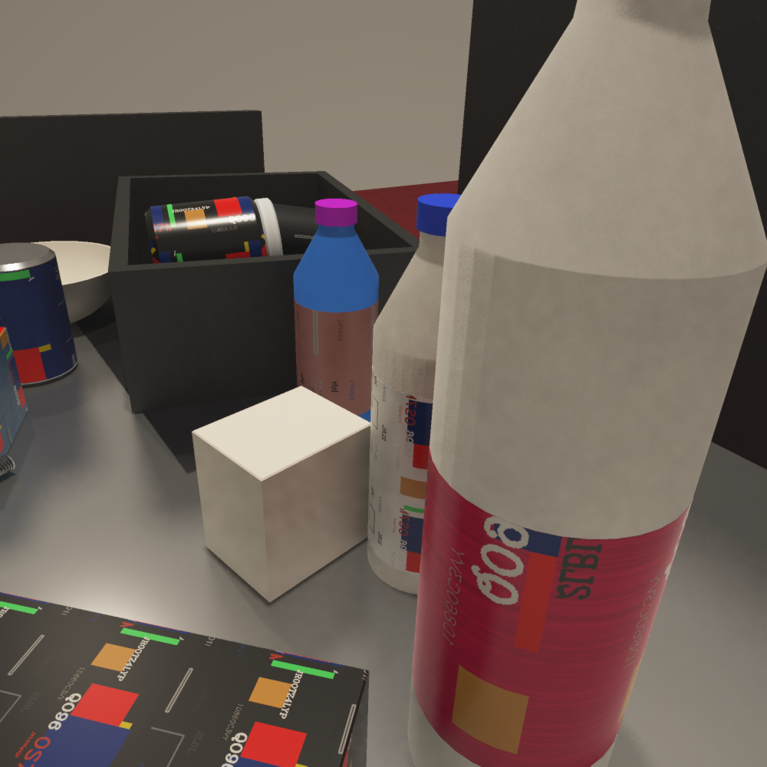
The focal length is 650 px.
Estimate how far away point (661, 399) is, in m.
0.164
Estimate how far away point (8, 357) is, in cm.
49.6
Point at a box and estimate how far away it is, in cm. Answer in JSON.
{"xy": [284, 488], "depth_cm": 33.5}
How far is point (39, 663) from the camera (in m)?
0.242
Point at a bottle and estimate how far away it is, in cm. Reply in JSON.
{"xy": [336, 311], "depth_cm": 46.3}
